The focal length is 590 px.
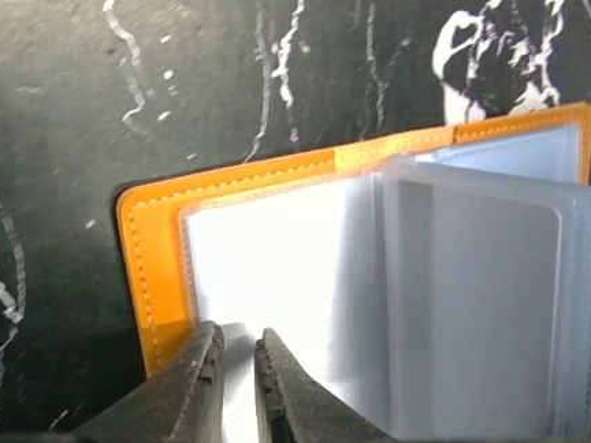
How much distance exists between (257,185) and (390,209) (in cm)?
4.2

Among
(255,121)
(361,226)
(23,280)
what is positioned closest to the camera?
(23,280)

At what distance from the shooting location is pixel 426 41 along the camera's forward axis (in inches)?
6.83

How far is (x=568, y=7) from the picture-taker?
0.666 ft

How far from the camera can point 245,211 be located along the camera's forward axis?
15.0cm

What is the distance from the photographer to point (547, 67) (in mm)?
203

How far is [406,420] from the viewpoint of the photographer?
0.182 metres

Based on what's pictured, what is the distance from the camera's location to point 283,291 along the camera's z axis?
0.159m

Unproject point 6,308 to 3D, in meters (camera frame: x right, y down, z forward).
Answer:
(-0.063, 0.019, 0.123)

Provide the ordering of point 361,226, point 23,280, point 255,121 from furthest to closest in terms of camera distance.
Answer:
1. point 361,226
2. point 255,121
3. point 23,280

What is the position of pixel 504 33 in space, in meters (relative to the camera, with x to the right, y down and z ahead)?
(0.063, -0.057, 0.189)

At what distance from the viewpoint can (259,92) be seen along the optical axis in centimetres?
14.8

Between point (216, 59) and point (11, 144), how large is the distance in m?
0.050

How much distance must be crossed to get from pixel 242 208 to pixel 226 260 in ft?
0.045

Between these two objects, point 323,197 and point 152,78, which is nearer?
point 152,78

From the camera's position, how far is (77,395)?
0.441 feet

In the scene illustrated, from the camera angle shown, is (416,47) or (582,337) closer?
(582,337)

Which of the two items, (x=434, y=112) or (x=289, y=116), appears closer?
(x=289, y=116)

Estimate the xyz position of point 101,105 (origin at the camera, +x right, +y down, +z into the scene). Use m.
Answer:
(-0.042, -0.025, 0.128)

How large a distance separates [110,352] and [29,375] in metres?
0.019

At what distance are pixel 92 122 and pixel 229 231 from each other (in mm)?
42

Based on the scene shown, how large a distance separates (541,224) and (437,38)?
6.5cm

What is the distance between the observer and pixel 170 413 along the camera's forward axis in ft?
0.279
